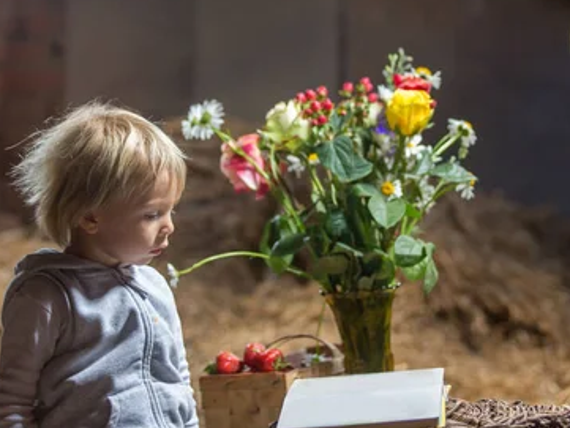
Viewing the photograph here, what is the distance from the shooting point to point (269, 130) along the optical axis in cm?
208

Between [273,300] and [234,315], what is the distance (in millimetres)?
124

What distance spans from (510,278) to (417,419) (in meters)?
2.16

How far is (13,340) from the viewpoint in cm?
167

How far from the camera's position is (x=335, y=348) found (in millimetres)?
2143

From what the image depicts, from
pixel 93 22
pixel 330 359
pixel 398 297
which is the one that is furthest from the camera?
pixel 93 22

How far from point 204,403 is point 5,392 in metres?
0.46

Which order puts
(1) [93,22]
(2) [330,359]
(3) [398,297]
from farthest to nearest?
1. (1) [93,22]
2. (3) [398,297]
3. (2) [330,359]

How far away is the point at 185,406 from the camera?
179 centimetres

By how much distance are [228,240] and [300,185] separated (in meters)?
0.66

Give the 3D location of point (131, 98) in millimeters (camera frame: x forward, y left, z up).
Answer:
(4198, 531, 400)

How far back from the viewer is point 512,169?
4315mm

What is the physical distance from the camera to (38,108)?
4248 millimetres

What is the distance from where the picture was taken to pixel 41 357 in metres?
1.67

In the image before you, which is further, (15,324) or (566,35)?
(566,35)

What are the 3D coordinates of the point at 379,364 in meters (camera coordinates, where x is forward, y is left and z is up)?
(2.02, -0.16, -0.25)

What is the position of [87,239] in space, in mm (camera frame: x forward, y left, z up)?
(1777, 289, -37)

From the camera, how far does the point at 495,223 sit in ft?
12.6

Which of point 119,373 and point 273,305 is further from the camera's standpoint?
point 273,305

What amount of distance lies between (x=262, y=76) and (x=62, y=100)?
0.71 meters

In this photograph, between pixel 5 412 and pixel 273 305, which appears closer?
pixel 5 412

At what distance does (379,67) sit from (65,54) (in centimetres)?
112

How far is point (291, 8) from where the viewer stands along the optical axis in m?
4.12
